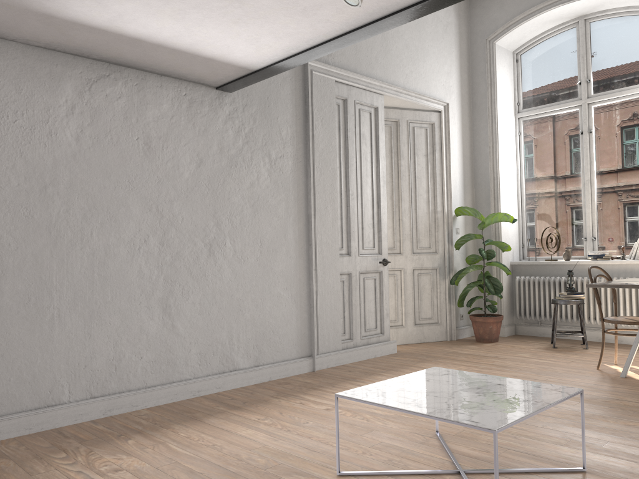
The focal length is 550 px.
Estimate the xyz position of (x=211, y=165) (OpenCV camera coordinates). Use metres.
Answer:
(-0.87, -0.64, 4.47)

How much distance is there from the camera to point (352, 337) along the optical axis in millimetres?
5591

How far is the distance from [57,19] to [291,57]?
57.9 inches

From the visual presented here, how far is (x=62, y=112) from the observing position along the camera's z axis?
368cm

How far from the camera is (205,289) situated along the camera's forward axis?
4.39m

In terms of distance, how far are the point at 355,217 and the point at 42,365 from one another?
10.5ft

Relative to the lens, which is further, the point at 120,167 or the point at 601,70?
the point at 601,70

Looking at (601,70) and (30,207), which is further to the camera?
(601,70)

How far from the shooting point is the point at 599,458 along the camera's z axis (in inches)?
111

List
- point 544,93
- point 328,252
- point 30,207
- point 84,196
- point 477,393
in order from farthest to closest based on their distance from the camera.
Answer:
point 544,93
point 328,252
point 84,196
point 30,207
point 477,393

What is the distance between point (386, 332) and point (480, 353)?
3.29ft

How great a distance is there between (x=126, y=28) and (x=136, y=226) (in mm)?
1367

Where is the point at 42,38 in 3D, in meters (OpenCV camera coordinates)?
(-1.73, -1.28, 3.45)

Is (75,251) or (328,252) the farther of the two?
(328,252)

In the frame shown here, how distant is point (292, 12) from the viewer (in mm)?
3166

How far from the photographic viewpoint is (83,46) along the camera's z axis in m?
3.59

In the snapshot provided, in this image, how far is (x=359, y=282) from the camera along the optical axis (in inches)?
224

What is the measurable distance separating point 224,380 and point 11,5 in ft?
9.66

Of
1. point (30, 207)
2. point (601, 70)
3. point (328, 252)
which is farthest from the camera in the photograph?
point (601, 70)

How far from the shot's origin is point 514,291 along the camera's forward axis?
7.16 metres

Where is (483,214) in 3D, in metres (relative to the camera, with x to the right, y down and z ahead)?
(2.13, -0.38, 7.18)

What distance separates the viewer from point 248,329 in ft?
15.3

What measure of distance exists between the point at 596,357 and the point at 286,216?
3.36 metres
